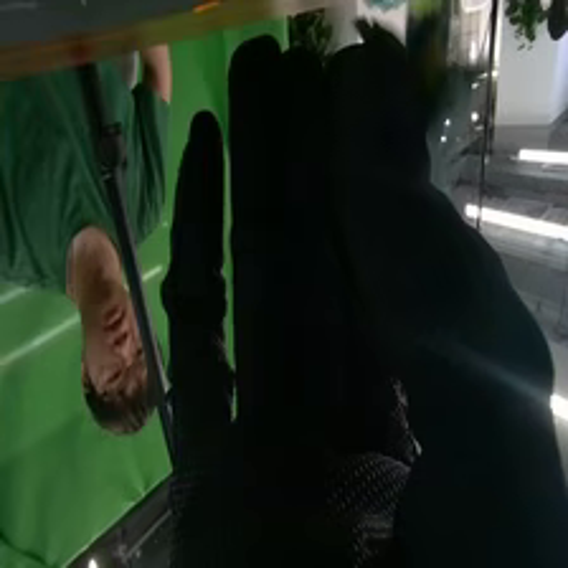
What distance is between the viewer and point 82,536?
123.2 centimetres

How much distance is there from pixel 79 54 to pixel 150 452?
4.360ft

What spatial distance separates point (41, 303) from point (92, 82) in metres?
1.007

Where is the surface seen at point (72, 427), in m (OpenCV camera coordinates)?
(-0.874, 0.333, 1.156)

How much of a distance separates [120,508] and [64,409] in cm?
37.1

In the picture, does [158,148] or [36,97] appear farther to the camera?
[158,148]

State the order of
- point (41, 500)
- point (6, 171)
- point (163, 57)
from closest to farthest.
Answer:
point (6, 171)
point (163, 57)
point (41, 500)

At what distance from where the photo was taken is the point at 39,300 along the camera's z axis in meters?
1.042

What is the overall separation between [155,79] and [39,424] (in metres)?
0.894

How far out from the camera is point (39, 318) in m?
1.049

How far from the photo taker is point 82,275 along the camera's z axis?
66.9 centimetres

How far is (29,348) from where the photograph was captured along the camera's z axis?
41.00 inches

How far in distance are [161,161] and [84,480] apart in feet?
2.957

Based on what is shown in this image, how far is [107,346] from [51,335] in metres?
0.674

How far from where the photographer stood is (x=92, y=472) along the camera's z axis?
48.13 inches

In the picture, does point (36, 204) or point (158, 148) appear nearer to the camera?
point (36, 204)

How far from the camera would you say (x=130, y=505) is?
133.8 cm

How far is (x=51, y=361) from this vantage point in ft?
3.573

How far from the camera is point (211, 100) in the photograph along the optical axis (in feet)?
4.139

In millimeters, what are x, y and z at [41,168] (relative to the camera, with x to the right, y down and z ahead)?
(-551, -144, 638)

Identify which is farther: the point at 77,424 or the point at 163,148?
the point at 77,424

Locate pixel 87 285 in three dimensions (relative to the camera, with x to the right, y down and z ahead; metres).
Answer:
(-0.463, 0.004, 0.660)

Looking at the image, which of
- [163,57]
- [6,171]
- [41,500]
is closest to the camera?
[6,171]
